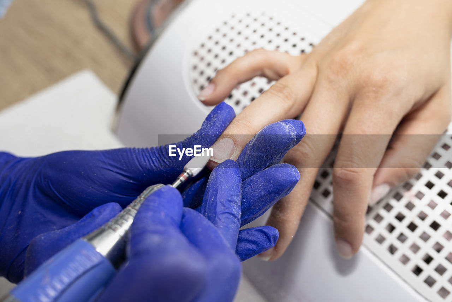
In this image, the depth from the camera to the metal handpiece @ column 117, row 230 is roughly 18 cm.
